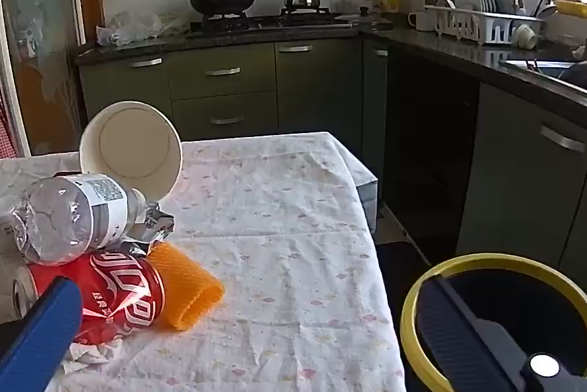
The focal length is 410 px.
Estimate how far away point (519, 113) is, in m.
0.750
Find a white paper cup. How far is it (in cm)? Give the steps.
Pixel: (129, 141)
Edges: (87, 125), (181, 167)
Size in pixels = sqrt((181 - 87)^2 + (167 - 125)^2) = 103 px
Physical size: about 13.2 cm
Distance = focal length * physical size / size in pixels = 410 * 13.2 / 103 = 52.5 cm
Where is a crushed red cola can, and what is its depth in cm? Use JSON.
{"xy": [122, 295], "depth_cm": 28.5}
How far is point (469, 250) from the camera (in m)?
1.024
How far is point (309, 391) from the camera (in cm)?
25.2
